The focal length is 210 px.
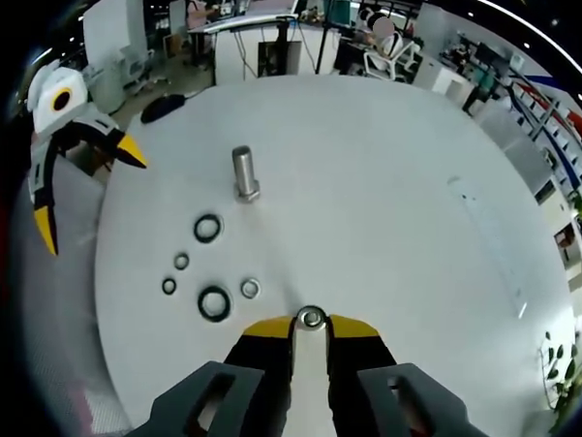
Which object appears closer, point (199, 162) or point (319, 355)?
point (319, 355)

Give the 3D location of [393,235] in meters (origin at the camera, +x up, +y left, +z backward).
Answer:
(-0.020, -0.120, -0.220)

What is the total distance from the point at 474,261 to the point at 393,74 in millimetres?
2096

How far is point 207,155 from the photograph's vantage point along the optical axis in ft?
0.892

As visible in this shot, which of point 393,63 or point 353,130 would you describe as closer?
point 353,130

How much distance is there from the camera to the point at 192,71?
247.3cm

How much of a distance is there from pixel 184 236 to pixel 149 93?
11.914 ft

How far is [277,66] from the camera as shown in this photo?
196.3 cm

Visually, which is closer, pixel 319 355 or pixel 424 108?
pixel 319 355

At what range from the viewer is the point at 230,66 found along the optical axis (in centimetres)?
134.2

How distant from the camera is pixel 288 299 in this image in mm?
178

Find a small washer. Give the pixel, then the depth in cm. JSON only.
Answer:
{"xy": [311, 318], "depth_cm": 11.5}

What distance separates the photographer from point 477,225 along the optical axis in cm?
24.0

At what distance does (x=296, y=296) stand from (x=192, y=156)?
0.240m

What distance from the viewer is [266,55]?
1838mm

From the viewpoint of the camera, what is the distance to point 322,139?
303mm

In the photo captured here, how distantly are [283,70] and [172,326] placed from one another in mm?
2465

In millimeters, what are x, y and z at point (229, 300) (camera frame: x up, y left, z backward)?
(-75, 57, -173)
